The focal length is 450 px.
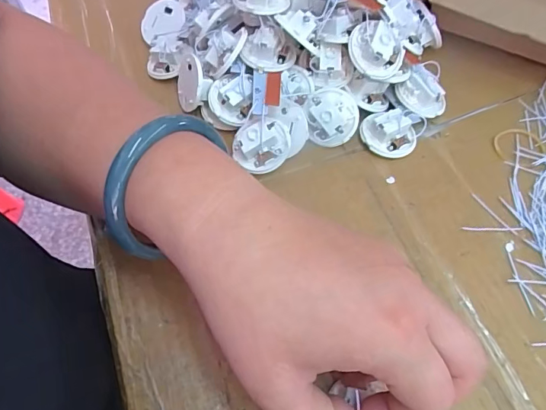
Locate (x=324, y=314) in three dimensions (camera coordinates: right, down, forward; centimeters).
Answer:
(1.8, 3.8, 15.8)

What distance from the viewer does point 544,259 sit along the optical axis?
0.859 feet

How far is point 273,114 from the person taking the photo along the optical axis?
0.976 ft

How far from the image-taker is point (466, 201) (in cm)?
28.4

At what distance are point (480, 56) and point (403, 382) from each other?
28.3 centimetres

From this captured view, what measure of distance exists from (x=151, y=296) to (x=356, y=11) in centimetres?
22.4

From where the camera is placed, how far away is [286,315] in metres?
0.159

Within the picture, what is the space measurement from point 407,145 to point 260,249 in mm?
176

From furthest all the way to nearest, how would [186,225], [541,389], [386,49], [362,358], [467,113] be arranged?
[467,113]
[386,49]
[541,389]
[186,225]
[362,358]

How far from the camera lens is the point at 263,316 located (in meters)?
0.160

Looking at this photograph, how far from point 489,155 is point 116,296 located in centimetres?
25.5

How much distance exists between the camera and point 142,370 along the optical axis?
23.6cm

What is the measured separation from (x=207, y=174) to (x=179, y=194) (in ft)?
0.048

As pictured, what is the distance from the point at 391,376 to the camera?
0.526 ft

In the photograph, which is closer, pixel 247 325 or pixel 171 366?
pixel 247 325

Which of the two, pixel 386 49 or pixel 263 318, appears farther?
pixel 386 49

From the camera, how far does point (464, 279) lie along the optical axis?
25.8cm

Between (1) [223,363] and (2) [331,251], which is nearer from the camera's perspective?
(2) [331,251]

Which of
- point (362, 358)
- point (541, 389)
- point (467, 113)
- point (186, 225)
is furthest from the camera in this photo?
point (467, 113)

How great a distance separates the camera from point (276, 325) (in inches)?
6.27

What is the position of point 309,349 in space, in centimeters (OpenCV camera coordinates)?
(1.3, 5.1, 15.9)

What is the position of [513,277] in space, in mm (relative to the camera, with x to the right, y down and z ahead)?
(137, 41, 256)

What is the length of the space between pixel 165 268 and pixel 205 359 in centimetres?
5.9
